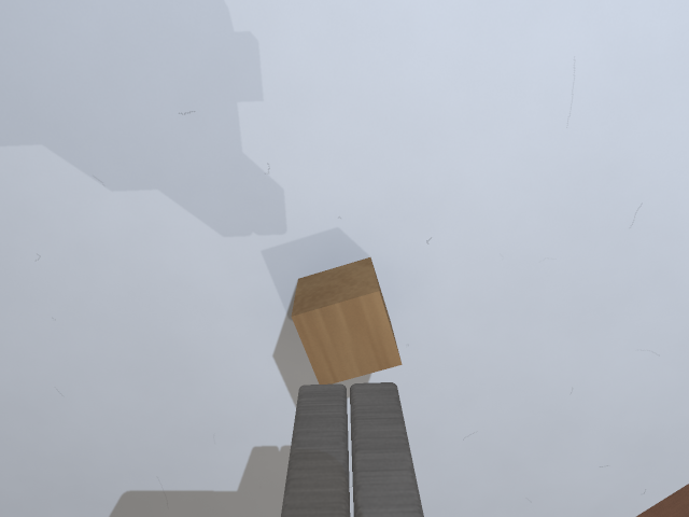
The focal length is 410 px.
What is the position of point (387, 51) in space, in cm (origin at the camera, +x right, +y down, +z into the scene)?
(1.7, -8.3, 16.3)

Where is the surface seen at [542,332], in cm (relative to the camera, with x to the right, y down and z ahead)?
(10.4, 3.9, 21.5)

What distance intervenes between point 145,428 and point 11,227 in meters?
0.125

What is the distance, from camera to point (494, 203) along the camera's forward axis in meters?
0.188

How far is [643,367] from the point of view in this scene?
0.225m

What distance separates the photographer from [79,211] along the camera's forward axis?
184mm

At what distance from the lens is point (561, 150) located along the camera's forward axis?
180 mm

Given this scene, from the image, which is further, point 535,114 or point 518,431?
point 518,431

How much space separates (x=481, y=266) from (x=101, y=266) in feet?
0.599

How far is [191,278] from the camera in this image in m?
0.197

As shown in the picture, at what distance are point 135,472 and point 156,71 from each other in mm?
222

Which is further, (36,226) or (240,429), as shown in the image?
(240,429)

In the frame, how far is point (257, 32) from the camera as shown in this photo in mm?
160

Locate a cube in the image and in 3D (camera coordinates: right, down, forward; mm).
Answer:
(345, 323), at (0, 27, 167)

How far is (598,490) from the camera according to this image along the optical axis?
10.22 inches

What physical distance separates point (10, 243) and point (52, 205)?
0.030 m

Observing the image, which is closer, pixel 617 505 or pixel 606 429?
pixel 606 429

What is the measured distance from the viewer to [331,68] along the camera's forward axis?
165 mm
